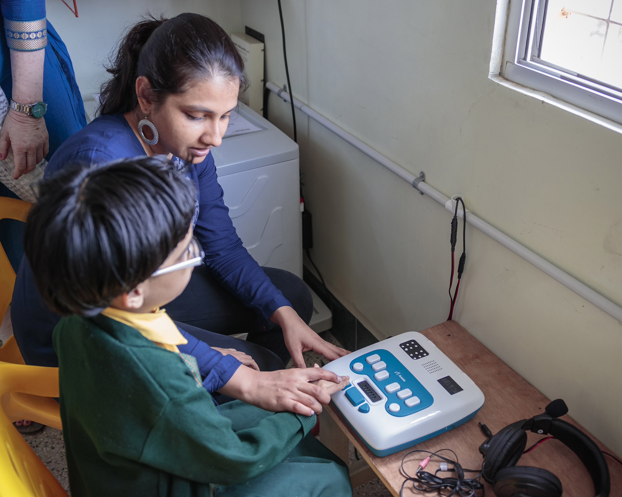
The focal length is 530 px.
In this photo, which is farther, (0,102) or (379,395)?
(0,102)

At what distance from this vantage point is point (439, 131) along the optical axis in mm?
1144

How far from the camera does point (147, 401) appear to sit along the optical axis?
70 cm

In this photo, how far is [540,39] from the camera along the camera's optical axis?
946 mm

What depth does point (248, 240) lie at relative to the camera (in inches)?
65.1

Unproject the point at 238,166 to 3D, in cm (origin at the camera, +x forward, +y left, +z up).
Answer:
(152, 21, 23)

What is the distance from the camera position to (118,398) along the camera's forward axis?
703 millimetres

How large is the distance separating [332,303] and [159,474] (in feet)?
3.84

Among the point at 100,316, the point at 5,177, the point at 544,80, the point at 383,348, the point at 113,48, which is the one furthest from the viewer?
the point at 113,48

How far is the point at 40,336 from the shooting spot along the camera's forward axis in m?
1.05

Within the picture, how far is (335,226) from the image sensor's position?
175cm

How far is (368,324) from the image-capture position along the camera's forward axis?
1708 mm

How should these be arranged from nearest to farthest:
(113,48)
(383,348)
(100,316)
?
(100,316), (383,348), (113,48)

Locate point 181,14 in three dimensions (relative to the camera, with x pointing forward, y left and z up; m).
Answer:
(1.00, 0.24, 0.44)

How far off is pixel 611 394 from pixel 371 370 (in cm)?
42

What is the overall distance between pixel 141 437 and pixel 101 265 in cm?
26

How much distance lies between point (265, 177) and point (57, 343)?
915 mm

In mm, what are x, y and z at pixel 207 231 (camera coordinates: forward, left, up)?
(1295, 251, 41)

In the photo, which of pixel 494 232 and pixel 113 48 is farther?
pixel 113 48

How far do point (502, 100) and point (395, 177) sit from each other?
0.42 m

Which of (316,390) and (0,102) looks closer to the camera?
(316,390)

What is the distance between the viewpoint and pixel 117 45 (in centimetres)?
180

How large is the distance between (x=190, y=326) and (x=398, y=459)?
0.52 meters
